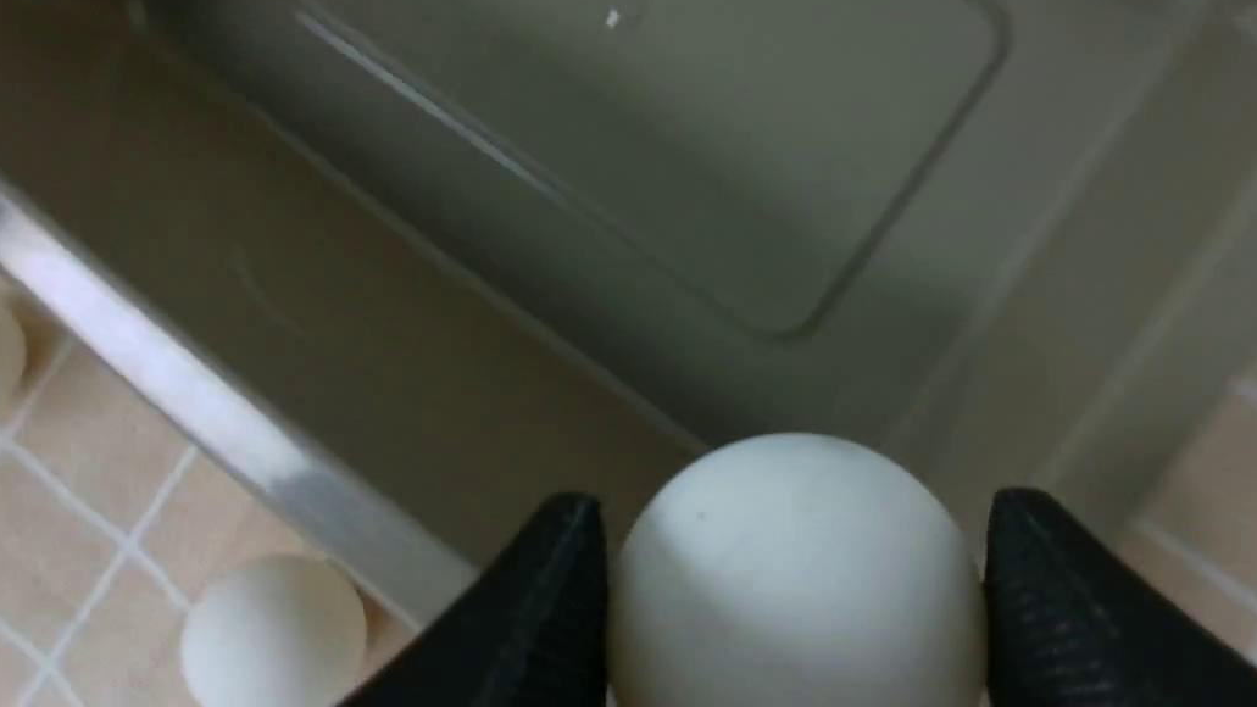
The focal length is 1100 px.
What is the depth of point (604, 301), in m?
0.267
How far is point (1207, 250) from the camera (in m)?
0.162
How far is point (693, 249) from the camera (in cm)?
26.4
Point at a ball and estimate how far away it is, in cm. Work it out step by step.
Position in the image: (796, 595)
Endpoints: (616, 570), (975, 570)
Span in pixels = 975 - 616 = 359 px
Physical span ≈ 3.4 cm
Depth = focal length · physical span / span in pixels = 1100 · 3.4 / 359 = 10.4 cm
